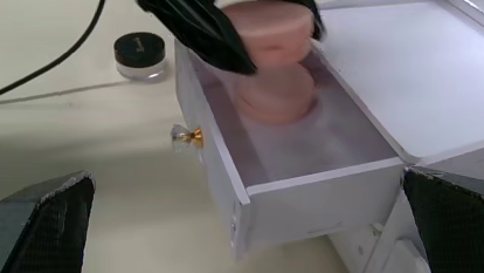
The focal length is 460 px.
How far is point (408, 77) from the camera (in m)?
0.276
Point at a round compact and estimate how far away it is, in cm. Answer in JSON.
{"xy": [139, 52], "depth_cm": 47.3}
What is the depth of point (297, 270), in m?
0.315
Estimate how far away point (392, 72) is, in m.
0.279
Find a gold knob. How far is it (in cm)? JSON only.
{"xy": [182, 137], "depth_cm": 28.5}
